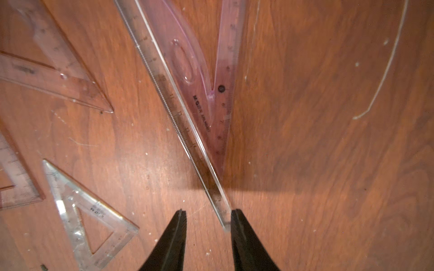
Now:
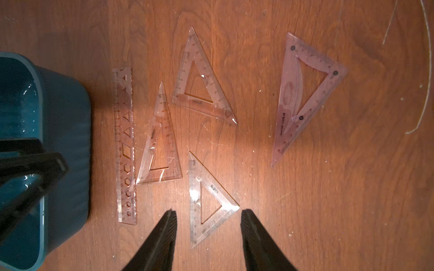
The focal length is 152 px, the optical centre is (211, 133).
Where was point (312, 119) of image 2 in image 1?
[230, 100]
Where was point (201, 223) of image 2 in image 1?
[92, 253]
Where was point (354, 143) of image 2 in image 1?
[288, 135]
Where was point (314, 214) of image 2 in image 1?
hidden
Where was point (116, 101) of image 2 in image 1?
out of view
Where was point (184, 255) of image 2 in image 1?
out of view
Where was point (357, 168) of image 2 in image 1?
[288, 169]
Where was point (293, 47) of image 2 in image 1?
out of view
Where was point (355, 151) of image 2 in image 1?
[288, 147]
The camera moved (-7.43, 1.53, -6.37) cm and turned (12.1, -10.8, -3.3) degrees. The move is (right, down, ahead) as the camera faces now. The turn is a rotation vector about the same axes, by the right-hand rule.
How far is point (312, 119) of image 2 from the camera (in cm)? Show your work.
In image 1: (230, 100)
Lens distortion: small
With the camera's turn undone = (230, 100) rotated by (-12.1, 10.8, 3.3) degrees = (260, 134)
Disparity in x = 260 - 312 = -52 px
Pixels from centre = 260 - 211 = 49 px
Depth = (focal length × move right - pixels from centre × move ahead) / disparity = (152 × (-7.43) - 49 × (-6.37)) / (-52) = (-1129.36 - (-312.13)) / (-52) = -817.23 / (-52) = 15.7 cm
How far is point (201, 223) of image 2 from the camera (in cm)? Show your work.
In image 1: (92, 253)
Lens distortion: small, but non-square pixels can throw off triangulation
Depth ≈ 19.3 cm
